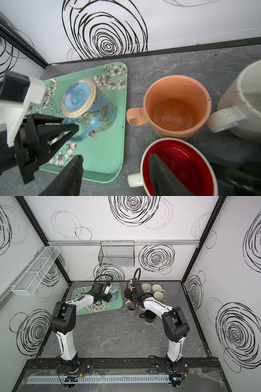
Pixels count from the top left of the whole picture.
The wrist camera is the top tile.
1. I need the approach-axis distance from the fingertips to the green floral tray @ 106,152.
4.6 in
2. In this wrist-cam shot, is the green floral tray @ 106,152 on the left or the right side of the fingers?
Left
